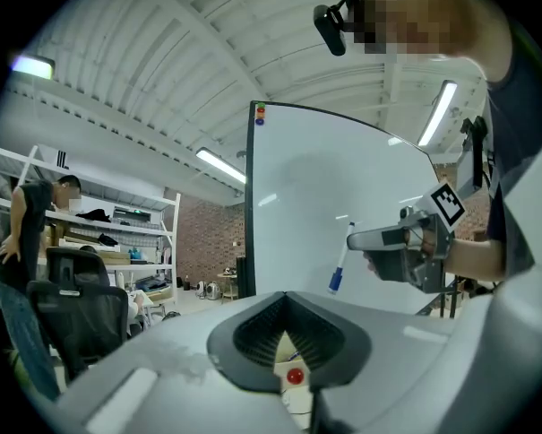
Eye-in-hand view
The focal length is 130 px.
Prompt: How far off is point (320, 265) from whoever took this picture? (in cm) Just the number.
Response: 31.8

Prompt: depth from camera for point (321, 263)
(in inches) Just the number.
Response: 12.6

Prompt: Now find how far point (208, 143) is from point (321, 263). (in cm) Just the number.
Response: 240.0

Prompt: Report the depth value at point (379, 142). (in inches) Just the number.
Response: 18.6

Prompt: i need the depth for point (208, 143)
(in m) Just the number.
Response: 1.972

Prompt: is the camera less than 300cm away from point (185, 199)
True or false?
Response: false

